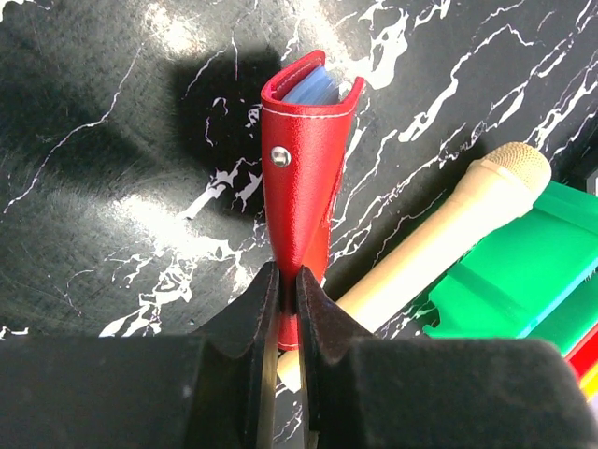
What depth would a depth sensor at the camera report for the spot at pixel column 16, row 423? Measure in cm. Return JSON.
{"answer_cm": 2.9}
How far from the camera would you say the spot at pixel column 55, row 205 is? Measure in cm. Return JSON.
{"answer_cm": 15.6}
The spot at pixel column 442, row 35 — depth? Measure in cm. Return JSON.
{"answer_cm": 20.7}
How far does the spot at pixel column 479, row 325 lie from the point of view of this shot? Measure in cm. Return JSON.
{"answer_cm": 27.7}
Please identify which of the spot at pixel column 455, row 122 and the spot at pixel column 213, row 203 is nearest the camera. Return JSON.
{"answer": "spot at pixel column 213, row 203"}
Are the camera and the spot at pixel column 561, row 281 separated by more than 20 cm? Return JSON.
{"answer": true}
